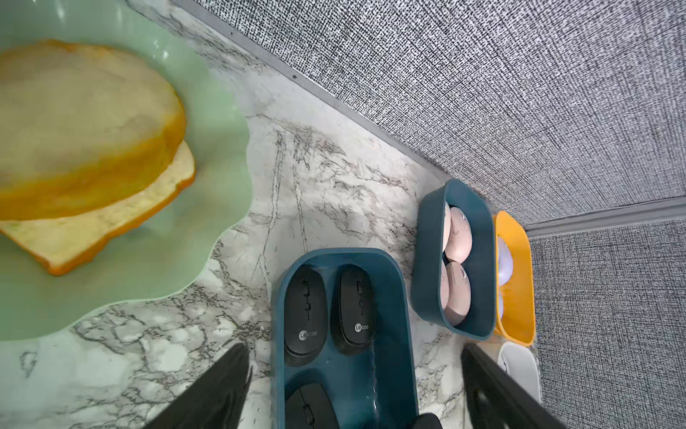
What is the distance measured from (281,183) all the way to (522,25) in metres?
0.346

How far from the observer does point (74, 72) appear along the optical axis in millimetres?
143

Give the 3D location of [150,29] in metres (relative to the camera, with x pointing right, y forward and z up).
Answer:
(-0.164, 0.197, 0.146)

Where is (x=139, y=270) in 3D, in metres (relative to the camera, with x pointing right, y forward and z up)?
(-0.161, 0.182, -0.037)

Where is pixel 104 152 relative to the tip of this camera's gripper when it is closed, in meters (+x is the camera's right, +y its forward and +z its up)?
(-0.154, 0.055, 0.089)

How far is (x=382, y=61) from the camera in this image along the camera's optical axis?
35.2 centimetres

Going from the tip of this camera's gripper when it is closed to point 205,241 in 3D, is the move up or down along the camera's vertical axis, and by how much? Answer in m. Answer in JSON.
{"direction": "up", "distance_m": 0.033}

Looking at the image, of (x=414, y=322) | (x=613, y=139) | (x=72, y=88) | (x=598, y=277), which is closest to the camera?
(x=72, y=88)

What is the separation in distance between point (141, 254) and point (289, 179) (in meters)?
0.162

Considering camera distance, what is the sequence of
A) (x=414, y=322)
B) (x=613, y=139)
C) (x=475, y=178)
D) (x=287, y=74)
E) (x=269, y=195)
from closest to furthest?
(x=269, y=195), (x=287, y=74), (x=414, y=322), (x=613, y=139), (x=475, y=178)

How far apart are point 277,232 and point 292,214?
0.096ft

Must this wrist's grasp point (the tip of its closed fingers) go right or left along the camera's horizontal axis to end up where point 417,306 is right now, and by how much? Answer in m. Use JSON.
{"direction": "right", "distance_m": 0.104}

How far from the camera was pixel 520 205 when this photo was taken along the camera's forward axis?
26.03 inches

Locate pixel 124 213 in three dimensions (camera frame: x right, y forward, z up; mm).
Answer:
(-176, 187, 4)

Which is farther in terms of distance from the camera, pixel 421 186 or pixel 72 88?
pixel 421 186

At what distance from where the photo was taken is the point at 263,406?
24.3 centimetres

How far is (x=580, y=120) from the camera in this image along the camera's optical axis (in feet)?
1.308

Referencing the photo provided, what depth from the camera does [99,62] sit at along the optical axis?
6.03 inches

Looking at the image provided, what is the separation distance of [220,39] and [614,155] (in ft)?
2.249

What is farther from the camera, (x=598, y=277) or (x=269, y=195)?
(x=598, y=277)

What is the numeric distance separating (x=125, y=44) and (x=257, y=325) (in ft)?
0.848

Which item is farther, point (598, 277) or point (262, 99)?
point (598, 277)

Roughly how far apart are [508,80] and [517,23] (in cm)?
7.8

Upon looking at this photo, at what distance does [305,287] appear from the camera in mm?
261

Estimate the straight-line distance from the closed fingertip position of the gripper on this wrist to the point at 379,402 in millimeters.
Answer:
269

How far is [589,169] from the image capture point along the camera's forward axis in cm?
50.0

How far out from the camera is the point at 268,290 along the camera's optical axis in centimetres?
26.7
